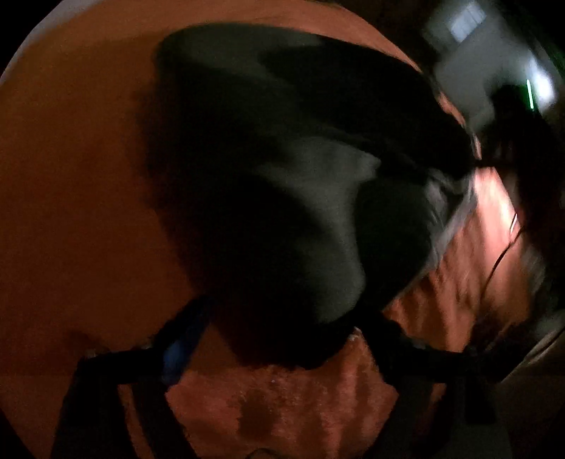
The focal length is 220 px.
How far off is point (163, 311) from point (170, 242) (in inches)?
1.99

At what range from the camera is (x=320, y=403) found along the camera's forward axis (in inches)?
5.54

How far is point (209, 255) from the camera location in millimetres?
149

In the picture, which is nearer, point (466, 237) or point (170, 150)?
point (170, 150)

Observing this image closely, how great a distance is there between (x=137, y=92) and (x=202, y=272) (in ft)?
0.72

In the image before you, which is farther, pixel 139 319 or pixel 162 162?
pixel 162 162

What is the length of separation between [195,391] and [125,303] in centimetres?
8.2

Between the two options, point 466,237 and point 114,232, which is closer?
point 114,232

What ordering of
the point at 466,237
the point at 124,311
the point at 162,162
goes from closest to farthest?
the point at 124,311 → the point at 162,162 → the point at 466,237

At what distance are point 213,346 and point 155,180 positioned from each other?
0.14m

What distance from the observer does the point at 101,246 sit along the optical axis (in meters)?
0.12

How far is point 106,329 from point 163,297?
58 millimetres

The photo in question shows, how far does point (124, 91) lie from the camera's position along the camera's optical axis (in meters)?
0.16

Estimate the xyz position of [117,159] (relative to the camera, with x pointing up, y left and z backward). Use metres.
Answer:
(0.069, 0.146, -0.143)

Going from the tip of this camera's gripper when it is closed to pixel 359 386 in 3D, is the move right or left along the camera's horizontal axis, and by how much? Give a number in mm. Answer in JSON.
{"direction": "right", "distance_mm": 71}

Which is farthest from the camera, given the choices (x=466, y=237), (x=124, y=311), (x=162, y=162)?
(x=466, y=237)

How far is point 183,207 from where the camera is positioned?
5.99 inches

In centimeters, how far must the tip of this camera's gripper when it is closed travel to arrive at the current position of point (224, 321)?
4.7

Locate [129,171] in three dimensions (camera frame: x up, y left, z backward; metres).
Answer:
(0.056, 0.128, -0.145)

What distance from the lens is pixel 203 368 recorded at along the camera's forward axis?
12.8cm

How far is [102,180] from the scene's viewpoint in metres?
0.14

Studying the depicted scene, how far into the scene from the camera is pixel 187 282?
0.460 ft

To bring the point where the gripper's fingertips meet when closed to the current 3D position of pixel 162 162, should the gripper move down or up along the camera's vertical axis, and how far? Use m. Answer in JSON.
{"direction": "up", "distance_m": 0.098}

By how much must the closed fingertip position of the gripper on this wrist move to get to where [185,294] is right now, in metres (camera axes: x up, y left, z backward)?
(-0.005, 0.067, -0.007)

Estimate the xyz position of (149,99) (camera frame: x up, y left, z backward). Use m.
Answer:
(0.150, 0.143, -0.166)

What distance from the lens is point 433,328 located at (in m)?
0.20

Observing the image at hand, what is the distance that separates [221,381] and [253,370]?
26mm
